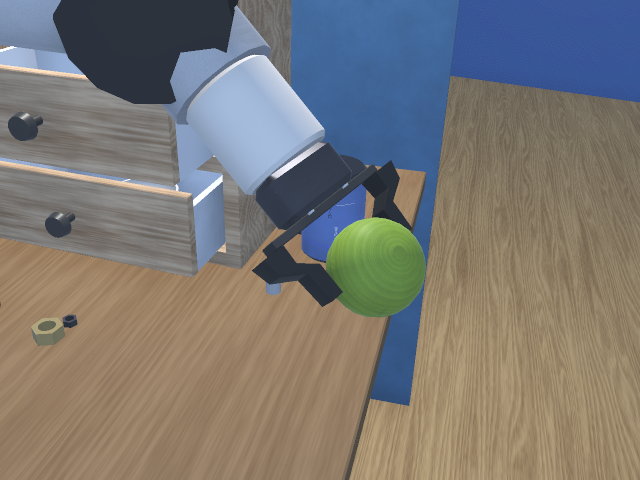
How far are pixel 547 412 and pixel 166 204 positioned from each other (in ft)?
3.790

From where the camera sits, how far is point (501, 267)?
2060 millimetres

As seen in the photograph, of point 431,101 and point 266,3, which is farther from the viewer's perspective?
point 431,101

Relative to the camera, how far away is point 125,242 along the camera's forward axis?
70.5cm

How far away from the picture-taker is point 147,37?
0.392 m

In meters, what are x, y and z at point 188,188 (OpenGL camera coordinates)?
(-0.169, 0.066, -0.850)

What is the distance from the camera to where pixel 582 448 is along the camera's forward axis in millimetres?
1408

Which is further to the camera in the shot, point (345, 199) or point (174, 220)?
point (345, 199)

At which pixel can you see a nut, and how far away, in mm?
(48, 331), 620 mm

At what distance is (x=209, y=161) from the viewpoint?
0.701 metres

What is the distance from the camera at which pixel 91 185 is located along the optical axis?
2.243ft

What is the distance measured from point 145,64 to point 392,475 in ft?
3.693

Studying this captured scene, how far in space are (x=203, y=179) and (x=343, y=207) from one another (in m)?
0.207

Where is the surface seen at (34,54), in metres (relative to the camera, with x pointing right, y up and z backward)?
(-0.347, 0.225, -0.802)

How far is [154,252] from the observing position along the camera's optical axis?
69.9cm

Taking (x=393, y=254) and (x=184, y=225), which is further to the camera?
(x=184, y=225)

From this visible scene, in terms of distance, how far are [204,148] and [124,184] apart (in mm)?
90

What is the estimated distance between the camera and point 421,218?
1.280 metres
